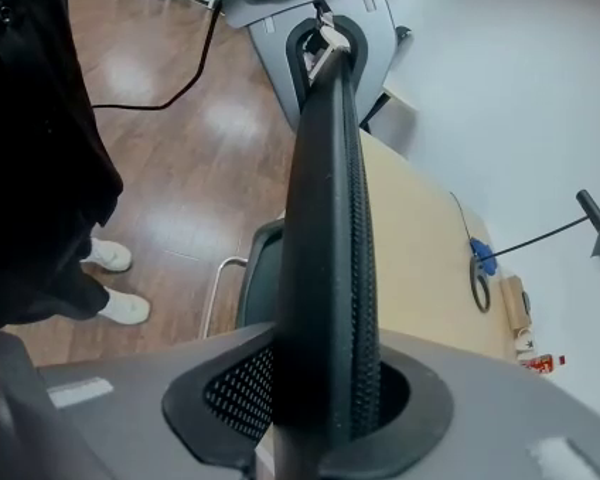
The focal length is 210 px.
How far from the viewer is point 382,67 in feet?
0.349

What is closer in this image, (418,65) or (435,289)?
(435,289)

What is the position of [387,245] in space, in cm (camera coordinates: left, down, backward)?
(-18.8, 1.5, -44.2)

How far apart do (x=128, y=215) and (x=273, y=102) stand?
1.563 metres

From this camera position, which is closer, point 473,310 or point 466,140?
point 473,310

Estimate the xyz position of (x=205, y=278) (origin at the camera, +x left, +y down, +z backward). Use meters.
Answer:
(0.445, 0.186, -0.977)

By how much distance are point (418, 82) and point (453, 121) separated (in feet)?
2.631

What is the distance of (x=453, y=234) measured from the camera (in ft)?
2.205

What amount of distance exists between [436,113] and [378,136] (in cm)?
77.8

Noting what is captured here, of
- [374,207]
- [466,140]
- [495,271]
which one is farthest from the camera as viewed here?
[466,140]

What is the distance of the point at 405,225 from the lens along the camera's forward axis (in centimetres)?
51.6

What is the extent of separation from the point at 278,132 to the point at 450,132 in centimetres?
139.8

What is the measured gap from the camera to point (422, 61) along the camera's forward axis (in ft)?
5.402

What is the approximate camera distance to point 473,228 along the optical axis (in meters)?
0.834

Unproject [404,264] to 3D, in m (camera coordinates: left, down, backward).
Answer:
(-0.232, 0.057, -0.450)

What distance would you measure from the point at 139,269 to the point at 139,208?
0.988 ft

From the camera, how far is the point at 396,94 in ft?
3.848

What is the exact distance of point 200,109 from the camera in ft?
4.227

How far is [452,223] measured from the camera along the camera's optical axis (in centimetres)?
70.3

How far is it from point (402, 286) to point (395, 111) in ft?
7.601

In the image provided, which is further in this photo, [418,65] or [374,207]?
[418,65]

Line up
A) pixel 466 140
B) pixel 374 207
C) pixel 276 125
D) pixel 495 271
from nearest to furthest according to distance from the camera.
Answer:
pixel 374 207
pixel 495 271
pixel 466 140
pixel 276 125

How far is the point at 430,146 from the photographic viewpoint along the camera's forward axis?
1489 mm
